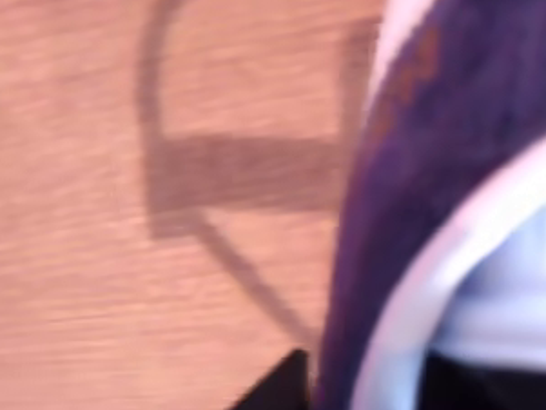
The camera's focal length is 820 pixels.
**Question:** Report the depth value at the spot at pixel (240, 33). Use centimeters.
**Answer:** 14.6cm

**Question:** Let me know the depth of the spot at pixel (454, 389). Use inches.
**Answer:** 3.0in

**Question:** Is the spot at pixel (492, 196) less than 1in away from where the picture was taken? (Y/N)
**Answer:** N

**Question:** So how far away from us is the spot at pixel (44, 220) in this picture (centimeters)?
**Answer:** 16.2cm

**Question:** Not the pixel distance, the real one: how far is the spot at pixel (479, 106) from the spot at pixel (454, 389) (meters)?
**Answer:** 0.027m

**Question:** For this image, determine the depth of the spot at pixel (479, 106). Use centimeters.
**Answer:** 6.8cm

